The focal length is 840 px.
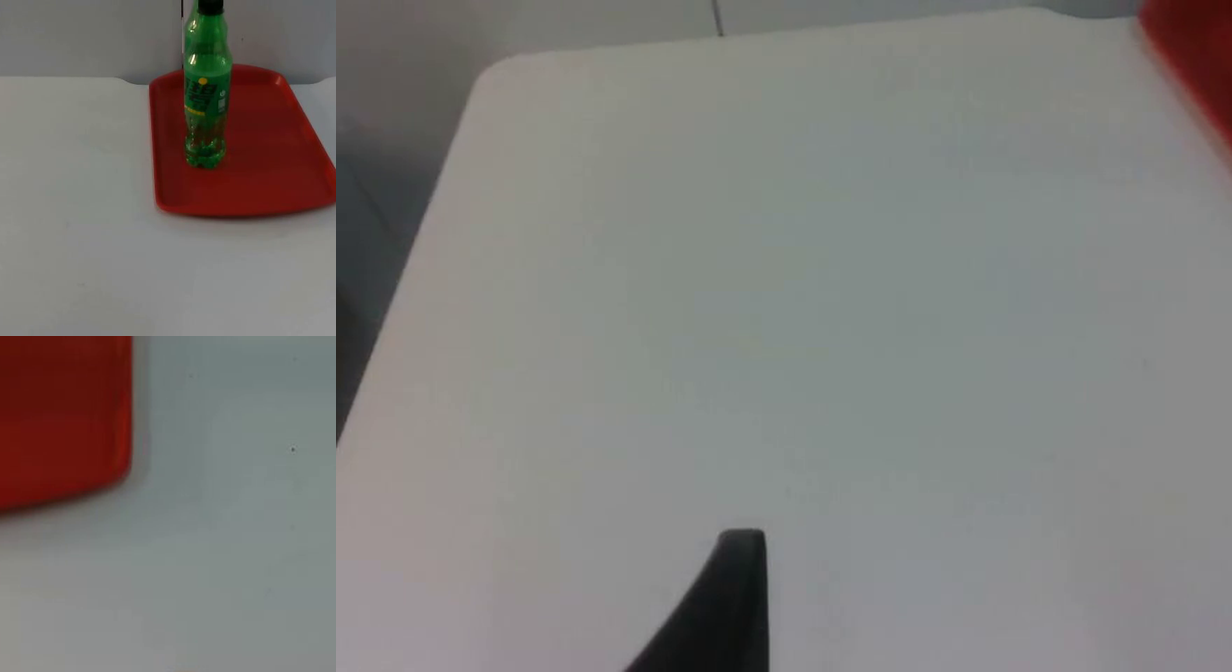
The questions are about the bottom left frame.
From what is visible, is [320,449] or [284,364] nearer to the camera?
[320,449]

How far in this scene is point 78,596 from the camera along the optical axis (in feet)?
1.542

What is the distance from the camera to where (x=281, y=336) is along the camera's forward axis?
599mm

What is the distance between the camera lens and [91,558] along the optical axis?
1.594 feet

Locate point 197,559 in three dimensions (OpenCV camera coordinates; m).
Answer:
(0.016, 0.031, 0.478)

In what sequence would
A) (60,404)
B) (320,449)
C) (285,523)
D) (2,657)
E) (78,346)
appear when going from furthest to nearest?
(78,346) > (60,404) > (320,449) > (285,523) > (2,657)

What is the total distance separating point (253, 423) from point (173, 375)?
0.241ft

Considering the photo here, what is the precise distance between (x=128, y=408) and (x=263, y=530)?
13.2cm

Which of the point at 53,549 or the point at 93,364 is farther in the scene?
the point at 93,364

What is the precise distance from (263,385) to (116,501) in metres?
0.136

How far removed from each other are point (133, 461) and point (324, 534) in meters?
0.131

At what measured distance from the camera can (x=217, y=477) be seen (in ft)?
1.697

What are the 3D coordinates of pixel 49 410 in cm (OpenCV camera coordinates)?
(-7.8, -6.2, 56.7)

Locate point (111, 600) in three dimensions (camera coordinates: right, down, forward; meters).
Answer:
(-0.031, 0.053, 0.466)

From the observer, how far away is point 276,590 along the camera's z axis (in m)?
0.459

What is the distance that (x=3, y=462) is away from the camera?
53.8cm

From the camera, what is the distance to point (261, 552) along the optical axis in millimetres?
477

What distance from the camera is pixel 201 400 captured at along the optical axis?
56.3 centimetres

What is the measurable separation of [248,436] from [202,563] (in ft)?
0.340

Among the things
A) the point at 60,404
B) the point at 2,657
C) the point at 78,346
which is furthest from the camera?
the point at 78,346

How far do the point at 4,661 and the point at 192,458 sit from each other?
0.169m

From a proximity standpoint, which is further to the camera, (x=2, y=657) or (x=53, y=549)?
(x=53, y=549)

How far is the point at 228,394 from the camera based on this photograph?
0.564 metres
